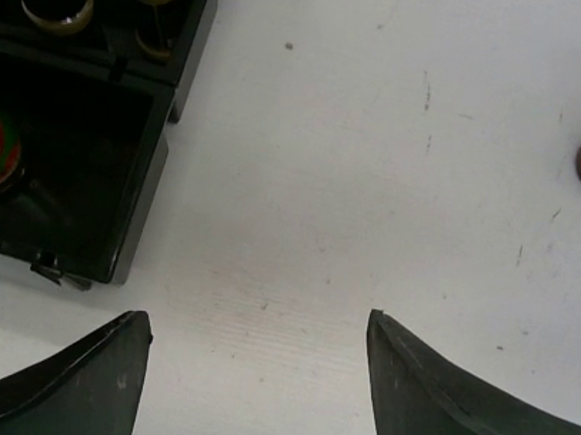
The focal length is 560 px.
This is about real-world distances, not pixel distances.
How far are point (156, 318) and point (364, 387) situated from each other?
14.5 centimetres

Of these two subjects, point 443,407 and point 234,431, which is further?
point 234,431

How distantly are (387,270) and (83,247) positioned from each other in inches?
8.15

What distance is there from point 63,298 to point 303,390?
16.9 centimetres

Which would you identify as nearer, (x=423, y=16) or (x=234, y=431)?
(x=234, y=431)

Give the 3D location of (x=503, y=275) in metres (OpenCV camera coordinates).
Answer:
(0.151, 0.042, 0.397)

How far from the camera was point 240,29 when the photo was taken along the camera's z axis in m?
0.432

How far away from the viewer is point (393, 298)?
0.384 meters

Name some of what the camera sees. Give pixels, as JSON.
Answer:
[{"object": "tray", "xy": [107, 198]}]

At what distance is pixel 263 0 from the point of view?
44.1 centimetres

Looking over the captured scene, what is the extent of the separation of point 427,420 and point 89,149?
1.148 feet

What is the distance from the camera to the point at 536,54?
454 mm

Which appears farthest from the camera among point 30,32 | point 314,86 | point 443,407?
point 314,86

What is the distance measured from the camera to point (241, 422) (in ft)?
1.146

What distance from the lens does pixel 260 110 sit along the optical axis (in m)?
0.414

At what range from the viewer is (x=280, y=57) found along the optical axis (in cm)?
42.9

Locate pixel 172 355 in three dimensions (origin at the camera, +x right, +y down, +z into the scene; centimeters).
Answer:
(-7.7, 9.0, 35.7)

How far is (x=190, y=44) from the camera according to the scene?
337mm
